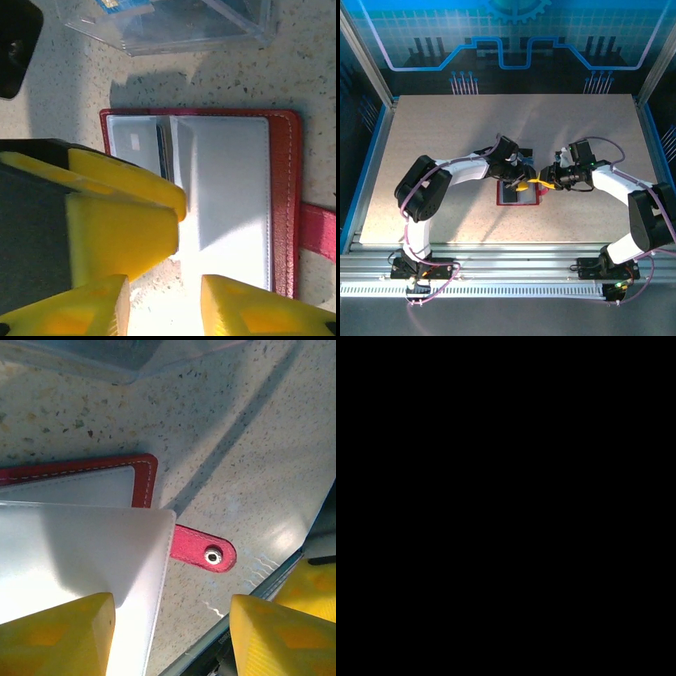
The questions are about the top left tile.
In the wrist camera image, what side-to-side and up-down translation aligns the tool tip with the holder at pixel (x=291, y=185)? I need it in centimetres. Digits only. Positive means right and up.
=> [5, 1]
Is the pale card at pixel (x=134, y=142) positioned to the left or right of the gripper in this frame?
=> left
Teleop check — nudging the hand 7.8 cm forward, would it still be short of the pale card at pixel (x=134, y=142)?
=> yes
